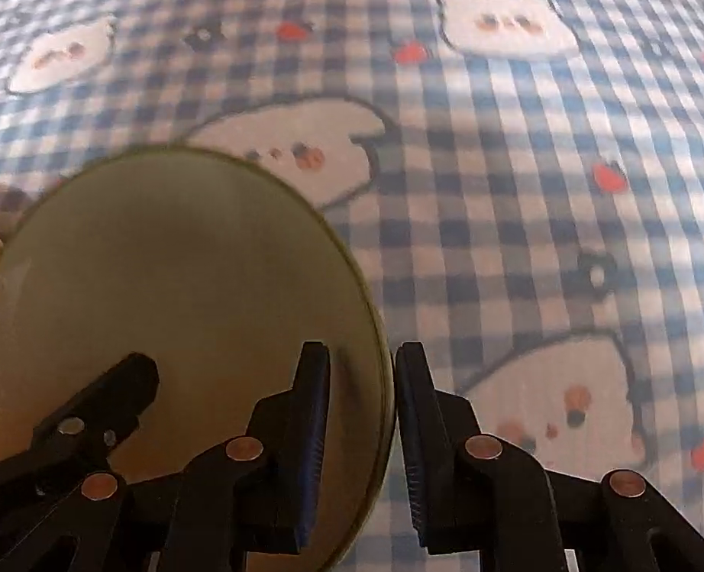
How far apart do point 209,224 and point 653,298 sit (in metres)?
0.213

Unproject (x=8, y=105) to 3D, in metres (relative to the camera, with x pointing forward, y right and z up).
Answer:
(0.265, -0.262, 0.128)

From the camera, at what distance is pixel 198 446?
14.3cm

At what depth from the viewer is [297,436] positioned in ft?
0.280

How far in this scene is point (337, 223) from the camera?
226 mm

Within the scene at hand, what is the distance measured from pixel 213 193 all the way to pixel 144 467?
9.4cm

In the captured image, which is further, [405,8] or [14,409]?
[405,8]

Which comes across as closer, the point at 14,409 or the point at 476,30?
the point at 14,409

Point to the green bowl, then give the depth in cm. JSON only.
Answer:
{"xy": [180, 312], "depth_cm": 13.8}

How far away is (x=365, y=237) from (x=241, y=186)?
107 millimetres

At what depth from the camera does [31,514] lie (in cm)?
7.4

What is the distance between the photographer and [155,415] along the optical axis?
0.144 meters

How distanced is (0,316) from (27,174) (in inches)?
7.03

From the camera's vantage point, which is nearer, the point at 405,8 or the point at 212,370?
the point at 212,370

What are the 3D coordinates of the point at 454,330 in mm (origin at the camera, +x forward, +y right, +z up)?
(207, 46, -20)

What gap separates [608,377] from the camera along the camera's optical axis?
0.646 feet

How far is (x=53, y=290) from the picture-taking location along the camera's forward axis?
0.127 meters

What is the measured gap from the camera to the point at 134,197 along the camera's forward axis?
0.418 ft
